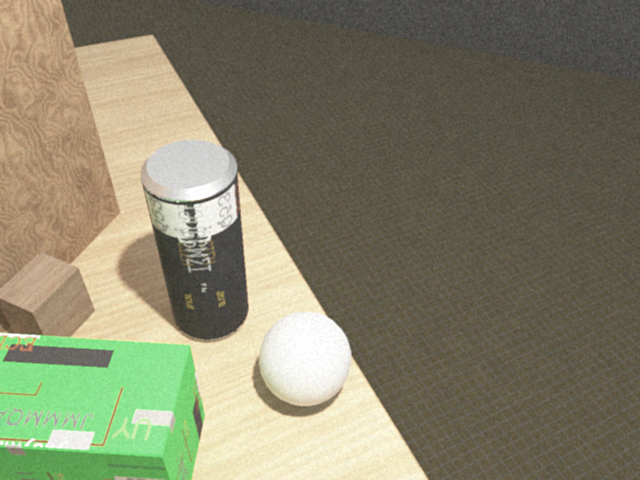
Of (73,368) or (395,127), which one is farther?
(395,127)

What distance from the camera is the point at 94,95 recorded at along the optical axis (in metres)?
0.613

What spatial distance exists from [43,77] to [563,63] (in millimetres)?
2680

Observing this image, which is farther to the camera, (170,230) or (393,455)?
(393,455)

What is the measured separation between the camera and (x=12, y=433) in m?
0.264

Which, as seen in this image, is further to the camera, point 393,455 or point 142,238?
point 142,238

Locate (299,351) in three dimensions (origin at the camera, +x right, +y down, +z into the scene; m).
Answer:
(-0.012, 0.064, 0.328)

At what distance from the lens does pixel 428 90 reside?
7.976 ft

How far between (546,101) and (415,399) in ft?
5.142

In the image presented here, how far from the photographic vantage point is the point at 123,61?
0.667 metres

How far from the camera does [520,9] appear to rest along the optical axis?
251.7cm

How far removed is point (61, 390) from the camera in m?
0.281

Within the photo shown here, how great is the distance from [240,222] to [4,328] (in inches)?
7.43

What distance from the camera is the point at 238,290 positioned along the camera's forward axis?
37.4cm

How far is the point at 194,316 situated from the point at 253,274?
78 mm

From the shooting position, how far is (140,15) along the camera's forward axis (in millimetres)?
2852

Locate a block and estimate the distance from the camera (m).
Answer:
[46,298], 0.359 m

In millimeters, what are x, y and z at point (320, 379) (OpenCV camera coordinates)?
(0, 80, 329)
